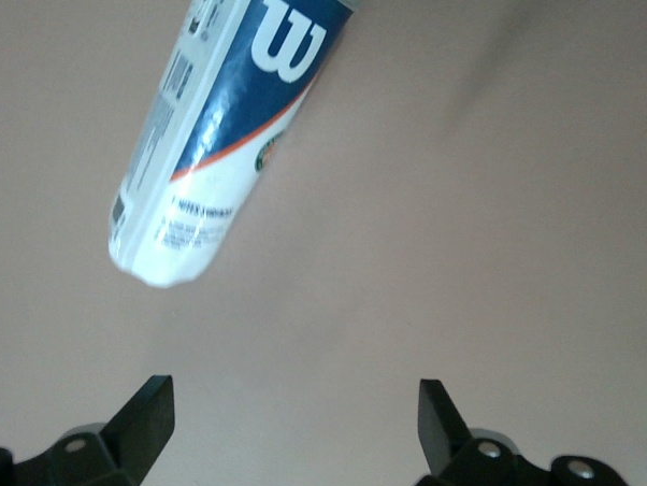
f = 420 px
Prompt: Would you say the point at column 620, row 45 lies more than 0.4 metres from where the camera is?
Response: No

Prompt: Which of the point at column 374, row 215 and the can seen at column 229, row 123 is at the greater distance from the camera? Answer in a sentence.
Response: My answer is the point at column 374, row 215.

Prompt: Estimate how far from the lens the point at column 191, row 376 is. [metres] Answer in a sentence.
Response: Its depth is about 0.422 metres.

Prompt: Find the real distance, not the image one, between the point at column 495, row 73 and the can seen at column 229, row 123. [metres] Tell me briefly.
Response: Just about 0.175 metres.

Prompt: The point at column 484, row 406 and the point at column 247, row 224: which of them is farther from the lens? Answer in a sentence.
Response: I'd go with the point at column 484, row 406.

Prompt: Compute the depth of the point at column 495, row 73 in camera coordinates. [metres] Answer in a sentence.
Response: I'd estimate 0.267 metres.

Prompt: Tell me how far into the scene the point at column 60, row 212 sits, measured from the camera. [metres] Answer in a sentence.
Response: It's 0.328 metres away.

